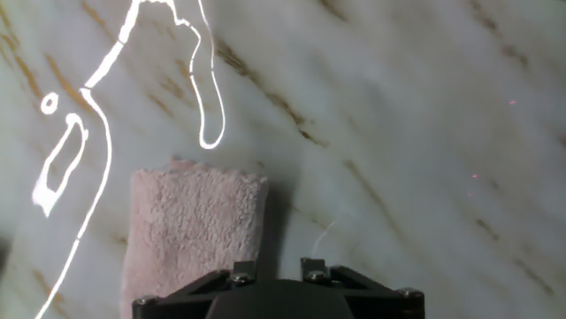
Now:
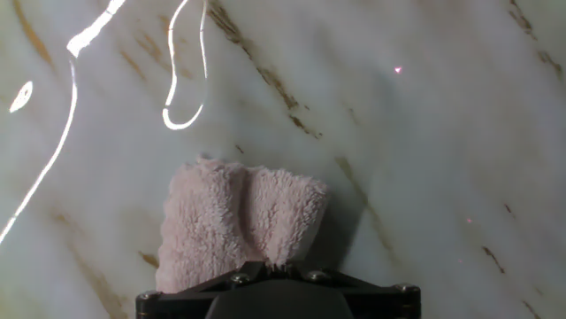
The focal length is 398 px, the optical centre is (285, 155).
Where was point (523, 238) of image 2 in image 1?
[510, 209]
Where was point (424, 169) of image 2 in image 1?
[419, 161]
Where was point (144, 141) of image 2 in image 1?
[180, 169]
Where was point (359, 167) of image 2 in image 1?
[363, 166]
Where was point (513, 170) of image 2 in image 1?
[496, 152]
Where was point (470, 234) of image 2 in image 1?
[464, 211]
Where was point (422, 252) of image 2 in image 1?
[425, 232]
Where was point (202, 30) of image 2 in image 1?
[212, 69]
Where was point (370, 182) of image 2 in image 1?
[375, 178]
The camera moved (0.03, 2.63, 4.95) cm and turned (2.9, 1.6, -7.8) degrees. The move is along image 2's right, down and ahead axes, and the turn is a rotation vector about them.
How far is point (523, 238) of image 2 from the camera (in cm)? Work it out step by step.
In image 1: (510, 209)
Lens distortion: small
With the camera's turn undone = (510, 209) rotated by (-2.9, -1.6, 7.8) degrees = (487, 258)
Shift in x = 487 - 523 = -36 px
Pixels from centre = 487 - 285 = 202 px
Depth = (focal length × move right - pixels from centre × move ahead) / shift = (398 × 0.03 - 202 × 4.95) / (-36) = (11.94 - 999.9) / (-36) = -987.96 / (-36) = 27.4 cm
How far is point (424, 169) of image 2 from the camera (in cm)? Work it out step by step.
In image 1: (419, 161)
Lens distortion: small
With the camera's turn undone = (419, 161) rotated by (-2.9, -1.6, 7.8) degrees = (404, 198)
Shift in y = 198 - 169 = 29 px
Pixels from centre = 198 - 155 = 43 px
Depth = (focal length × move down - pixels from centre × move ahead) / shift = (398 × 2.63 - 43 × 4.95) / 29 = (1046.74 - 212.85) / 29 = 833.89 / 29 = 28.8 cm
